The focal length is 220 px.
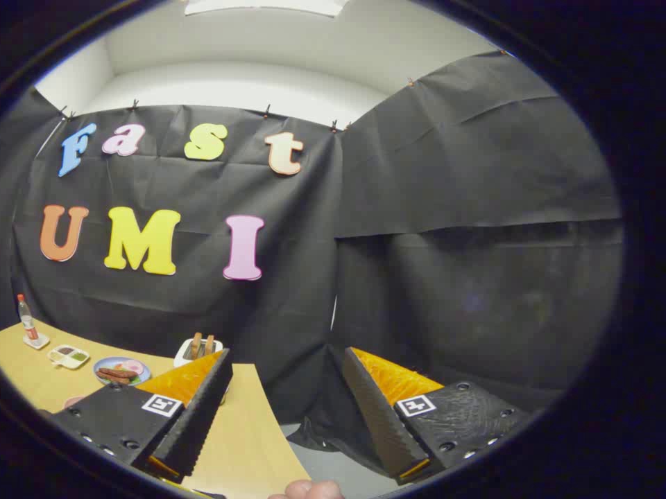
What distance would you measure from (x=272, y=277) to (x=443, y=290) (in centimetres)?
70.5

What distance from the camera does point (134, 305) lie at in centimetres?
61.2

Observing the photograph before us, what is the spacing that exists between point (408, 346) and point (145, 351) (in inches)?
41.38

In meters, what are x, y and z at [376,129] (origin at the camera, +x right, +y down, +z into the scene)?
(0.231, -0.645, 0.897)

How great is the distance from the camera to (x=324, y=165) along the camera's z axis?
1.12m

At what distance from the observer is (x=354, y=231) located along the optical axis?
99.3 cm

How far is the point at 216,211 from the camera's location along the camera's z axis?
2.859 feet

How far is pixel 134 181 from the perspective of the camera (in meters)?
0.65

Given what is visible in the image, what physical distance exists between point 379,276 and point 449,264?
0.991 ft

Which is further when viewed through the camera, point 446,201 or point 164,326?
point 164,326

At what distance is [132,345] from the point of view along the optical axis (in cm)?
56.4

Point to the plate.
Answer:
(122, 370)

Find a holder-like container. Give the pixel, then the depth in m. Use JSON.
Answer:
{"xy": [197, 349], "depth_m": 0.455}

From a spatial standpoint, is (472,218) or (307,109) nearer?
(472,218)

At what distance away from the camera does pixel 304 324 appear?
975 mm

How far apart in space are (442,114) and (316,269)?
3.049 ft

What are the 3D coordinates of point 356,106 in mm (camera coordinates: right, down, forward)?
(233, -1221, 1334)

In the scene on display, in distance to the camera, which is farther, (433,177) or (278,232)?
(278,232)

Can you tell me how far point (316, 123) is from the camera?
1129 mm
